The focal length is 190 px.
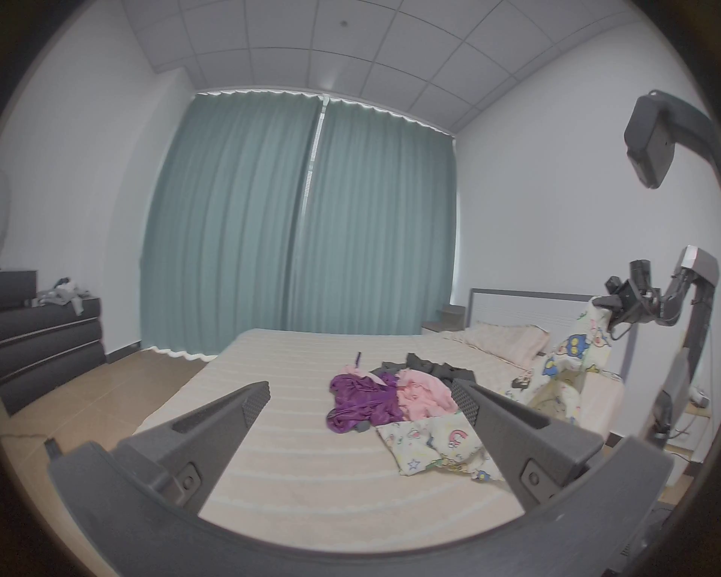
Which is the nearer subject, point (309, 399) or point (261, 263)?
point (309, 399)

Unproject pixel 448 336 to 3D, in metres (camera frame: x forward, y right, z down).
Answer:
(1.529, 0.748, 0.406)

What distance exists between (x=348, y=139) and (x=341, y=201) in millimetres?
733

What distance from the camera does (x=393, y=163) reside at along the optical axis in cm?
185.9

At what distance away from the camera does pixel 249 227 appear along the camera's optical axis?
5.041ft

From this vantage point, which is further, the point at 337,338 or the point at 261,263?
the point at 261,263

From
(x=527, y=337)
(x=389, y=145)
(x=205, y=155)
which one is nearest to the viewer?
(x=527, y=337)

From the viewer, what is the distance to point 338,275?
5.791ft

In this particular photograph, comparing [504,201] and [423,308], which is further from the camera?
[423,308]

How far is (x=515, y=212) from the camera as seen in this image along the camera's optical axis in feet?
4.382

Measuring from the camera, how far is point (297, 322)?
5.523ft

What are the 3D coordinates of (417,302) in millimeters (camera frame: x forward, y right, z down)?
(2010, 613, 143)

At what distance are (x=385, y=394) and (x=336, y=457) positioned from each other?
0.780 ft

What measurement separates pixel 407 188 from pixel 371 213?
1.722ft

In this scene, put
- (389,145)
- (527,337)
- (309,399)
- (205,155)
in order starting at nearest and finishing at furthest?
1. (309,399)
2. (527,337)
3. (205,155)
4. (389,145)

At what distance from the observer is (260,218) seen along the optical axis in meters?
1.557

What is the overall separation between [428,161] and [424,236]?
95.1 cm

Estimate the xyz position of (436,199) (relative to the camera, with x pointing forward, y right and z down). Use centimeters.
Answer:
(201.6, 87.5, -102.2)

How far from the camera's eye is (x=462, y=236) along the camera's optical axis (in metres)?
2.020

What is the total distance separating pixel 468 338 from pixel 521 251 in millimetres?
843

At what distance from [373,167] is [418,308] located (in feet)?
5.081

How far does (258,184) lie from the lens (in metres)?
1.529

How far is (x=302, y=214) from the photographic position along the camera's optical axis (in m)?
1.641
